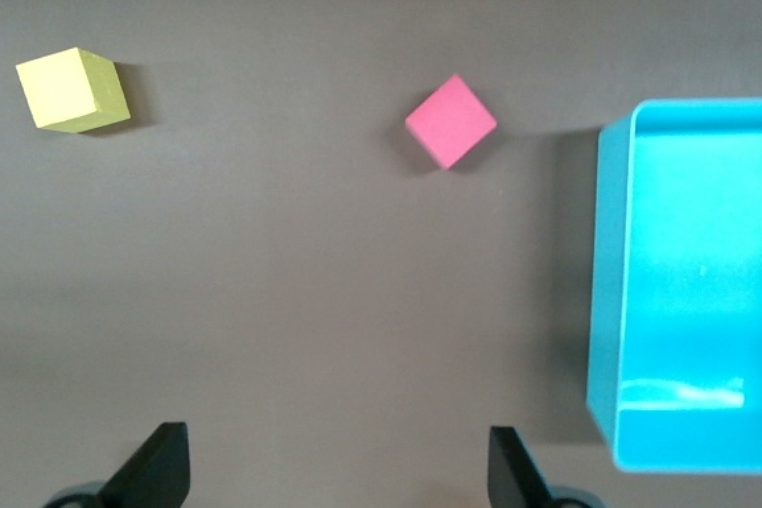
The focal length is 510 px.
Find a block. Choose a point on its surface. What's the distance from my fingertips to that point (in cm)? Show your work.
Where the fingertips would meet: pixel (343, 437), depth ~ 16.4 cm
Block: pixel (73, 87), depth ~ 46.9 cm
Ahead = object depth - fingertip depth = 46.9 - 16.4 = 30.5 cm
Right of the fingertips ~ -27.0 cm
Down from the fingertips ~ -21.1 cm
Straight-line distance = sqrt(ahead**2 + right**2 + down**2) = sqrt(30.5**2 + (-27.0)**2 + (-21.1)**2) = 45.9 cm
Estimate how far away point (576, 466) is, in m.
0.564
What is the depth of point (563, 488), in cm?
56.8
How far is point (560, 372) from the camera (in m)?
0.549
